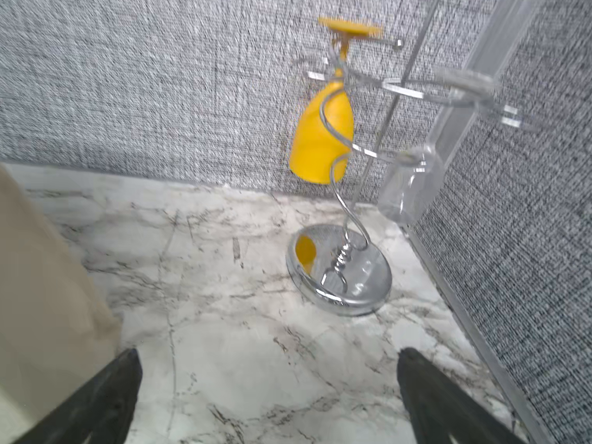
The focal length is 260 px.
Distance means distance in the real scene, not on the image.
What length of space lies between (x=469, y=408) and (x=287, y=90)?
467 mm

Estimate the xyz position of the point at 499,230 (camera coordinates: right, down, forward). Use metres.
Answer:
(0.287, 0.011, 0.403)

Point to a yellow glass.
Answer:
(322, 140)

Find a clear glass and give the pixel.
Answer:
[409, 185]

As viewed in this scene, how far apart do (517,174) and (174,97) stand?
0.540m

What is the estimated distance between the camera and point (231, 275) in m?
0.340

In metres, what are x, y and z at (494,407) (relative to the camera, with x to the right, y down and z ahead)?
(0.197, 0.173, 0.285)

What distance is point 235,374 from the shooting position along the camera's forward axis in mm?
251

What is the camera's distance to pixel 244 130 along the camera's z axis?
1.600ft

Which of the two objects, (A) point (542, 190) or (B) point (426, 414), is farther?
(A) point (542, 190)

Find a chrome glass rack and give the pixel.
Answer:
(340,274)

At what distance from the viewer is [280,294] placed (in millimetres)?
334

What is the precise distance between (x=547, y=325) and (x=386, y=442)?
9.63 inches

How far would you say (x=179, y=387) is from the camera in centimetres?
23.2

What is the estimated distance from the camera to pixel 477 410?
0.074 metres

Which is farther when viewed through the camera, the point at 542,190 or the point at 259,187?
the point at 259,187

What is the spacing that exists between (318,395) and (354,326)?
90 mm

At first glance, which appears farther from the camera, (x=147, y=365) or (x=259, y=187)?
(x=259, y=187)

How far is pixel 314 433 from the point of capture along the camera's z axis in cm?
23.1

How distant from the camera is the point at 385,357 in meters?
0.300
